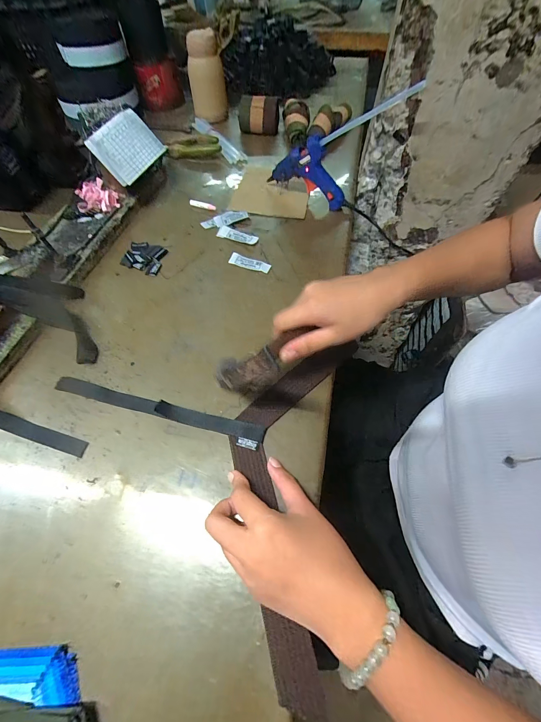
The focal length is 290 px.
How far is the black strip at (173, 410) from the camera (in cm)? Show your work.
Endpoints: (57, 382), (263, 436)
Actual span ~ 23.4 cm
Span in the image = sqrt((263 - 57)**2 + (436 - 382)**2) = 213 px
Distance = focal length * actual span / span in the image = 290 * 23.4 / 213 = 31.9 cm
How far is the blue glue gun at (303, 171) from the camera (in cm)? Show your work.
Endpoints: (273, 169), (344, 204)
Actual span ~ 12.7 cm
Span in the image = sqrt((344 - 273)**2 + (204 - 169)**2) = 79 px
Distance = focal length * actual span / span in the image = 290 * 12.7 / 79 = 46.6 cm
